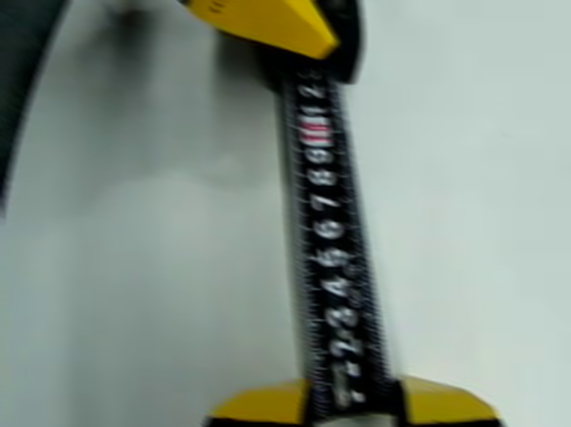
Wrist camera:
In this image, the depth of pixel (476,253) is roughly 13.5 cm.
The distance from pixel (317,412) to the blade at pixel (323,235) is 5.6 cm.
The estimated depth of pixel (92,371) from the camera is 14.3 cm.
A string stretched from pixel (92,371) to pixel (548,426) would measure 17.0 cm.
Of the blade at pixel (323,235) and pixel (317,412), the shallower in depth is pixel (317,412).
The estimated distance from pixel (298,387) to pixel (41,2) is 30.0 cm.
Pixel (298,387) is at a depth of 10.1 cm.
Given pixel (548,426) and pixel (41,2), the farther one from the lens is pixel (41,2).
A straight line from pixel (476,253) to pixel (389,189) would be 4.0 cm long.
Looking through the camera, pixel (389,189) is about 15.0 cm away.
